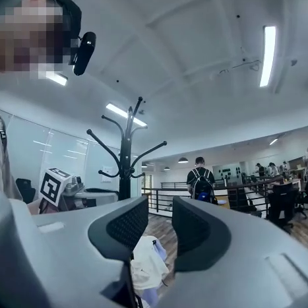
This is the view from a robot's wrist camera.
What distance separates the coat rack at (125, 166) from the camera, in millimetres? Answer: That's 459mm.
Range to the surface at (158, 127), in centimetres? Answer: 381.7cm.
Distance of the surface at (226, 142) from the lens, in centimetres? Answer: About 231.3cm from the camera.
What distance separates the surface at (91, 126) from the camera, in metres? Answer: Looks like 2.714m.
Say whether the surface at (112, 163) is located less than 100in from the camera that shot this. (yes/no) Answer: no
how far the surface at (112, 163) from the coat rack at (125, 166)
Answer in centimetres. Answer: That's roughly 292.6cm.
